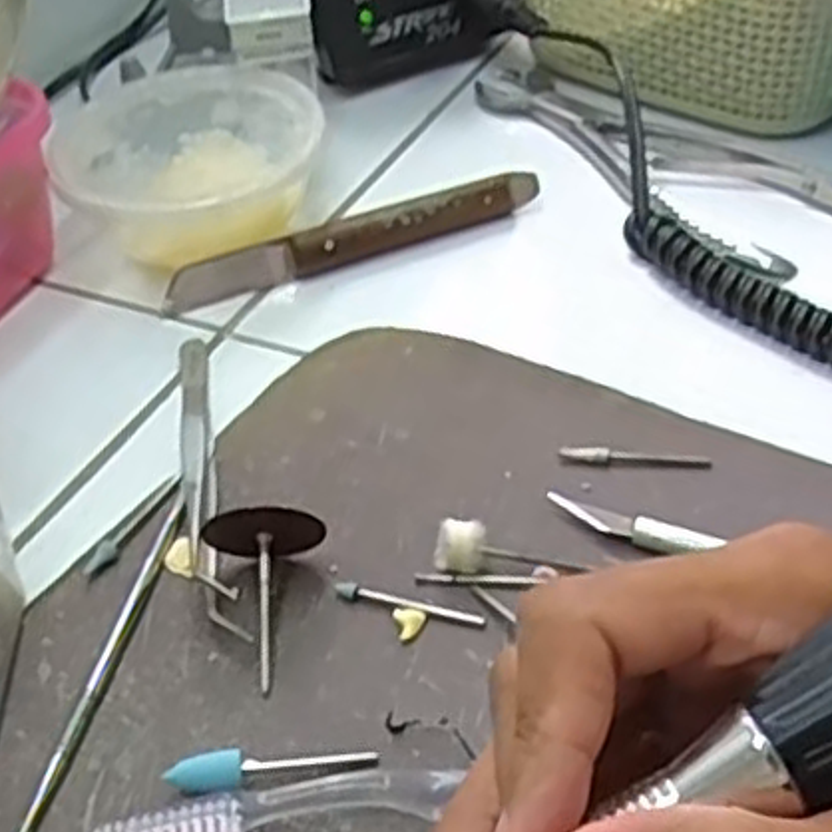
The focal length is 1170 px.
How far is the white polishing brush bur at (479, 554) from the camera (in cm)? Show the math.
Opposite edges: (434, 566), (589, 566)
Physical size ≈ 4.2 cm
Size in pixels = 589 - 434 = 155 px
Distance = focal length · physical size / size in pixels = 1170 · 4.2 / 155 = 31.7 cm
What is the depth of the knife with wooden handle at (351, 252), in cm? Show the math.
Opposite edges: (165, 297), (538, 185)
Physical size ≈ 14.7 cm
Size in pixels = √((538 - 165)² + (297 - 185)²) = 389 px
Distance = focal length · physical size / size in pixels = 1170 · 14.7 / 389 = 44.2 cm
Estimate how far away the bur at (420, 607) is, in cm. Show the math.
Opposite edges: (333, 588), (486, 627)
Physical size ≈ 4.3 cm
Size in pixels = √((486 - 333)² + (627 - 588)²) = 158 px
Distance = focal length · physical size / size in pixels = 1170 · 4.3 / 158 = 31.8 cm
